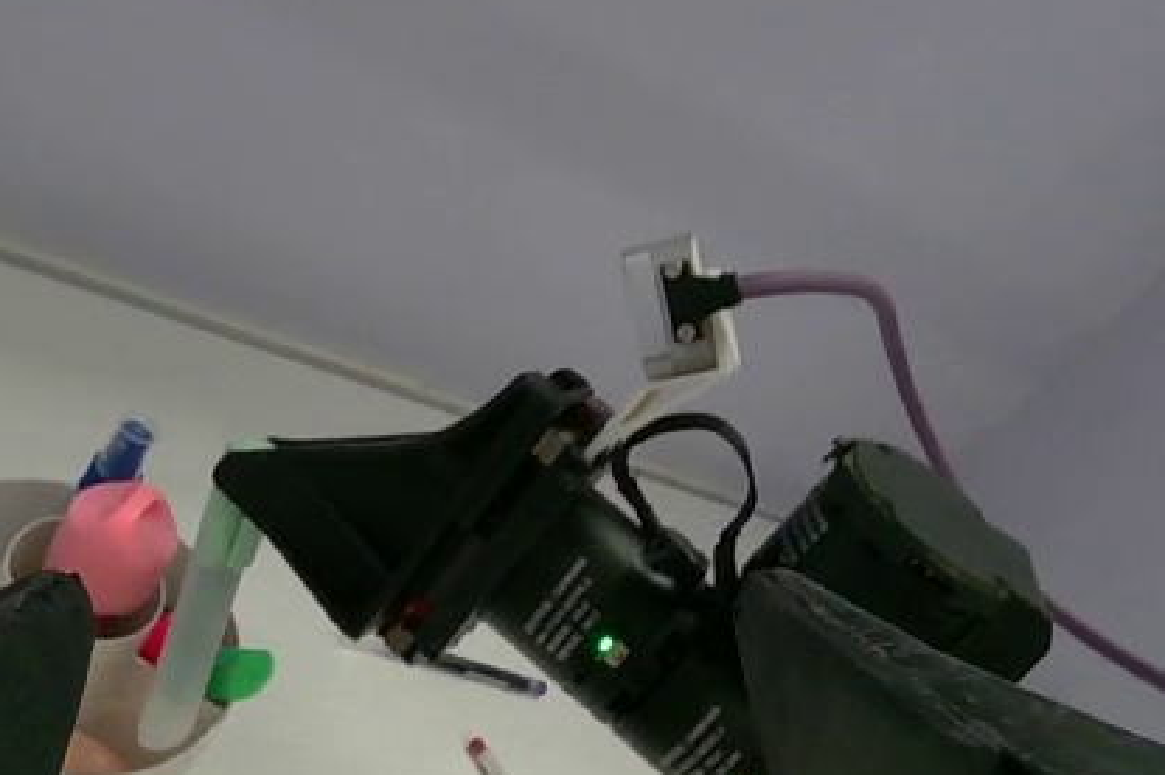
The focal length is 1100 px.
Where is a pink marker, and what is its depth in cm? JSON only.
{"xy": [119, 532], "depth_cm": 38.7}
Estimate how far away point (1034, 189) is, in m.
0.893
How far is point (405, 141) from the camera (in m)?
0.766
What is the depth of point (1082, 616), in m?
0.956
